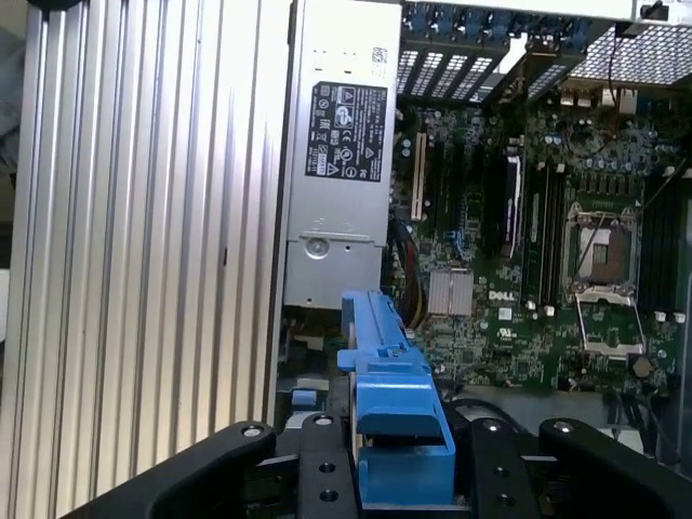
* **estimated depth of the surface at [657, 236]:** 444mm
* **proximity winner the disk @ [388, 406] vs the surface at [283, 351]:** the disk @ [388, 406]
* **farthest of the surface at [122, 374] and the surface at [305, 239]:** the surface at [122, 374]
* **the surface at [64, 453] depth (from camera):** 445mm
